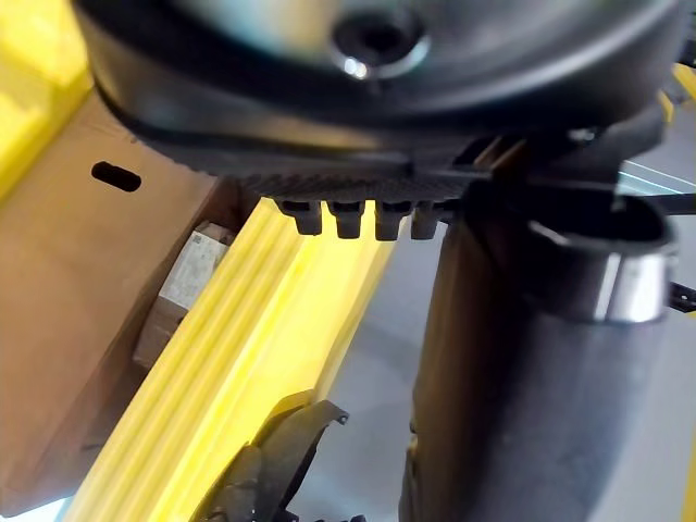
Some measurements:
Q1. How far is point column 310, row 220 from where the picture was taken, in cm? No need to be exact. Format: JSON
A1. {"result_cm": 14}

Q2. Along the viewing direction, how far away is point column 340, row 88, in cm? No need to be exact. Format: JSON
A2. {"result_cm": 4}

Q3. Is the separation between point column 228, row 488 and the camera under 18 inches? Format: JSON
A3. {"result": true}

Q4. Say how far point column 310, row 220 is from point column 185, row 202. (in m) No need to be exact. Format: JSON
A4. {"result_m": 0.39}

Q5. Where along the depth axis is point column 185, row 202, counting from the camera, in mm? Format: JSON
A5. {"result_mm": 452}

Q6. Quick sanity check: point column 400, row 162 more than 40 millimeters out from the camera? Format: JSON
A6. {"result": true}

